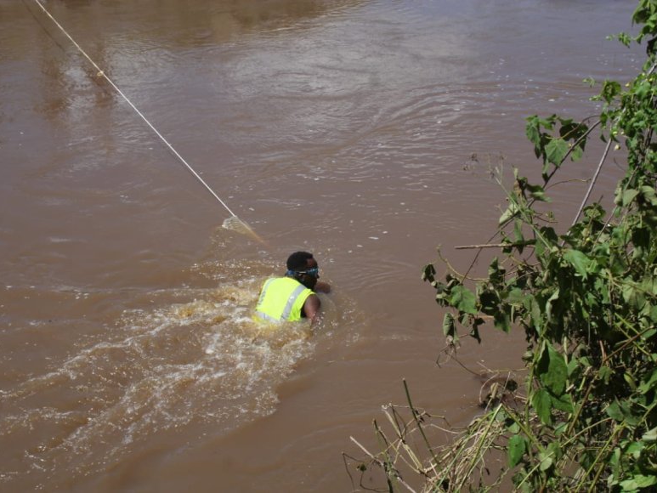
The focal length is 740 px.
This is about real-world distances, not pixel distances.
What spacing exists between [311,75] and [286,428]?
7.71 meters

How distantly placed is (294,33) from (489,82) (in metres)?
4.55

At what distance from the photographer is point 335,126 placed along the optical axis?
9617 millimetres

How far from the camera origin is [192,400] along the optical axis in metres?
5.10

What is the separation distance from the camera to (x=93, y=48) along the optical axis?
13.3 metres

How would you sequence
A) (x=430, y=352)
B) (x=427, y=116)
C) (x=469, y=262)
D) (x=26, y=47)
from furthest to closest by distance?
(x=26, y=47)
(x=427, y=116)
(x=469, y=262)
(x=430, y=352)

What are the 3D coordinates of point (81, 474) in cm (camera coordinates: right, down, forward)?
(-150, 138, 449)

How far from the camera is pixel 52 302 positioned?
247 inches

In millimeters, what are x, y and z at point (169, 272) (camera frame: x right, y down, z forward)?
(-1435, 234, 6687)

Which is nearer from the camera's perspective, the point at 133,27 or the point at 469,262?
the point at 469,262

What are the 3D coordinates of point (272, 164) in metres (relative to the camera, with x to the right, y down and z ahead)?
(-0.66, -0.96, 8.69)

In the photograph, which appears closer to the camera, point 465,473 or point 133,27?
point 465,473

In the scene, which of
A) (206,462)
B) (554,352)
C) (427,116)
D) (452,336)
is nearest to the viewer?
(554,352)

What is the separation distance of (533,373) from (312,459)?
7.74ft

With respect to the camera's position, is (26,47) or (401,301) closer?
(401,301)

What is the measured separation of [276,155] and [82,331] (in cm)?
378

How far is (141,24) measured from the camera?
586 inches

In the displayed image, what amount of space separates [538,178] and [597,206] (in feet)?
16.5

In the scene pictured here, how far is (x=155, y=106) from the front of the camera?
10.6m

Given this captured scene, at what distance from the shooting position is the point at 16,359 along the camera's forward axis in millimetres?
5560

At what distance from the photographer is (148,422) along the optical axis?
4.89m

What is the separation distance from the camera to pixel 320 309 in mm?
5754

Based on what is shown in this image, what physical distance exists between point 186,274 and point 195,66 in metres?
6.51
